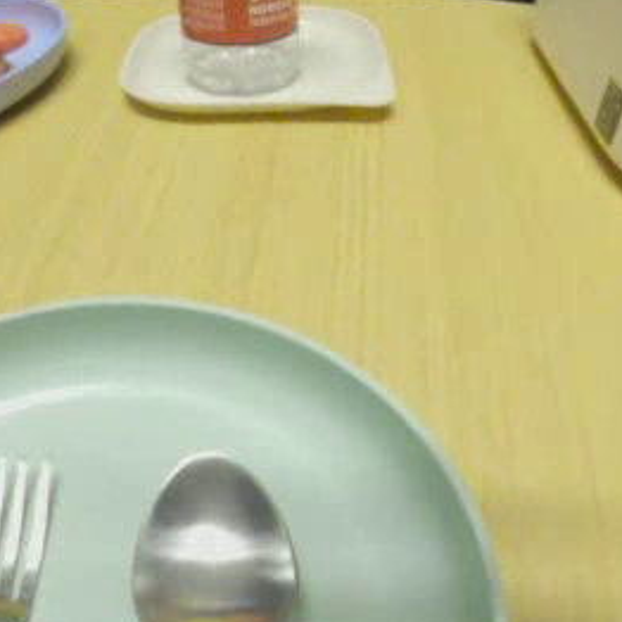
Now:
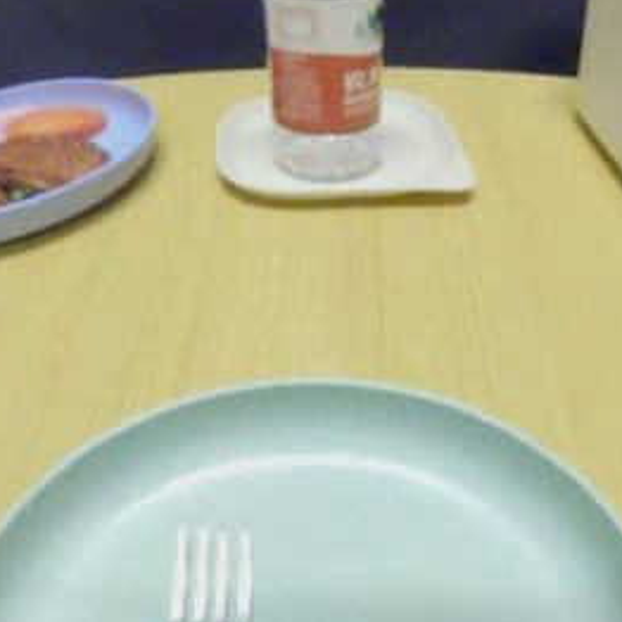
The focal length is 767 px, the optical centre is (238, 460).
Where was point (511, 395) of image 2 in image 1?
[383, 326]
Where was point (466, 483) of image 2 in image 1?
[297, 421]
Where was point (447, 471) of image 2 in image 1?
[278, 406]
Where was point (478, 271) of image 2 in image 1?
[378, 192]
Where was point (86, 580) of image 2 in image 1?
out of view
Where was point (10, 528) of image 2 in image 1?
out of view
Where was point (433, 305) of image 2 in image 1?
[317, 225]
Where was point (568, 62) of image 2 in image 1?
out of view
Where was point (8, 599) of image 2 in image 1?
out of view
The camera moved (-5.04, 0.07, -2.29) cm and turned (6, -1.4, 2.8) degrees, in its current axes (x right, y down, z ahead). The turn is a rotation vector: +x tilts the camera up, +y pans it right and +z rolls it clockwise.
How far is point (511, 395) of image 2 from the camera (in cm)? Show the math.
Match in image 1: (383, 326)
Lens distortion: too large to triangulate
Depth ≈ 27.7 cm
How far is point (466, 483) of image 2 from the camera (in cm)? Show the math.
Match in image 1: (297, 421)
Lens distortion: too large to triangulate
Depth ≈ 23.5 cm
